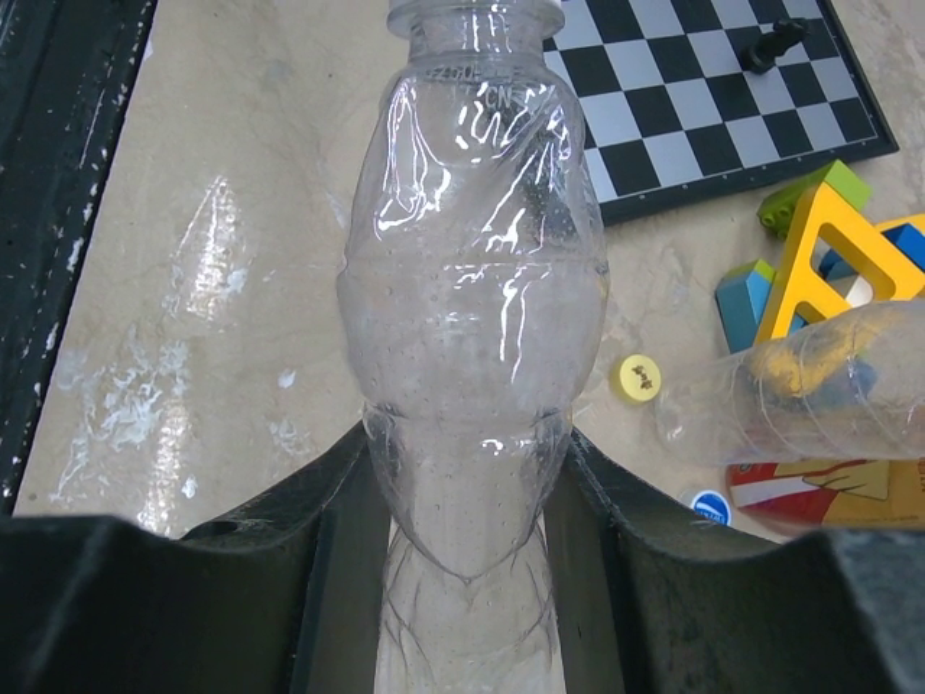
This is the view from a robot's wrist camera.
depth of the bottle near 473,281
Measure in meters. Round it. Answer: 0.08 m
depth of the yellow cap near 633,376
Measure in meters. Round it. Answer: 0.35 m
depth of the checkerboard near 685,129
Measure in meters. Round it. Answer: 0.38 m
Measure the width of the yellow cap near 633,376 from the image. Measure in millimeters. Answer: 29 mm
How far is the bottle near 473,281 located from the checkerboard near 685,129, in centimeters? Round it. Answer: 36 cm
